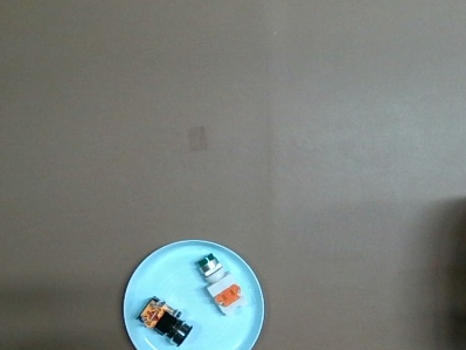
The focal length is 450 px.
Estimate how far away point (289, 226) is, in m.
0.602
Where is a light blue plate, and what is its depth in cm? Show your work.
Location: (221, 338)
Edges: (124, 309), (263, 309)
Apparent size = 263 - 124 = 139 px
True size ≈ 18.4 cm
Depth = focal length × true size / apparent size = 450 × 18.4 / 139 = 59.6 cm
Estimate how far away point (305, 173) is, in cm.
59.6
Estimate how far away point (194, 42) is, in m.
0.578
